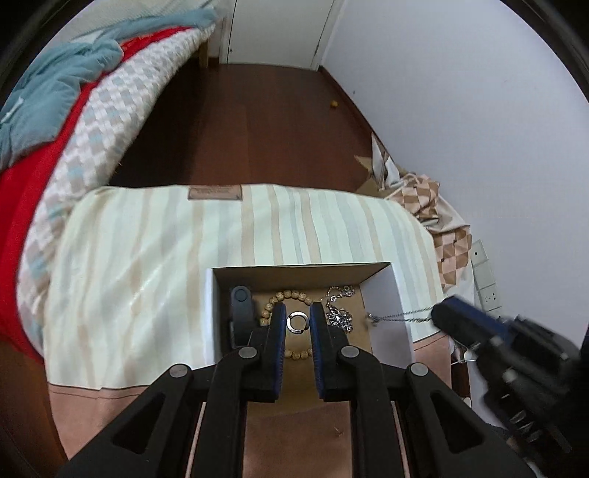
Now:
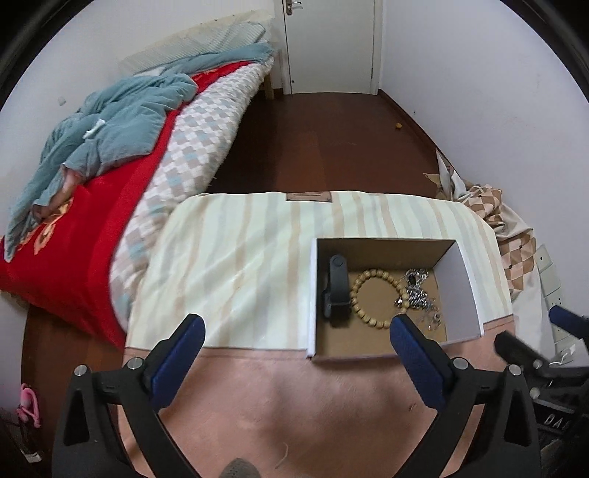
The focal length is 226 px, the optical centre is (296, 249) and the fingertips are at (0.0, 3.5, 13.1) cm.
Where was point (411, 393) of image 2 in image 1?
[336, 421]
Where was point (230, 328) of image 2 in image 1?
[133, 364]
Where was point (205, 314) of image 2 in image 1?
[108, 346]
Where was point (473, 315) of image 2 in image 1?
[403, 335]
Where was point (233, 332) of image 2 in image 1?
[138, 368]
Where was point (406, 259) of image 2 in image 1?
[327, 279]
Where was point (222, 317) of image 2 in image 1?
[123, 351]
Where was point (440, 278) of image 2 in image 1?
[368, 298]
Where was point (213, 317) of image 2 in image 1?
[115, 351]
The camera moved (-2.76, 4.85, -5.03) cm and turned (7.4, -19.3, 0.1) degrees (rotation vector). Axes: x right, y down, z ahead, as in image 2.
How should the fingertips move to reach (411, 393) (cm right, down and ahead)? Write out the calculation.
Match in image 1: (336, 421)
Lens distortion: too large to triangulate
Depth by eye ≈ 19.4 cm
Right of the camera ≈ 13.1 cm
Down from the camera ≈ 16.4 cm
From the fingertips = (right, down, depth) - fingertips = (13.1, 16.4, 19.4) - (0.0, 3.5, 13.1) = (13.1, 12.9, 6.3) cm
If I closed now, would that point be between the fingertips? no
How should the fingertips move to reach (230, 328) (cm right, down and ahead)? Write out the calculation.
Match in image 1: (133, 364)
Lens distortion: too large to triangulate
Depth by eye ≈ 24.1 cm
Right of the camera ≈ -7.6 cm
Down from the camera ≈ 9.0 cm
From the fingertips = (right, down, depth) - fingertips = (-7.6, 9.0, 24.1) - (0.0, 3.5, 13.1) = (-7.6, 5.5, 11.0) cm
If I closed now, would that point be between the fingertips? no
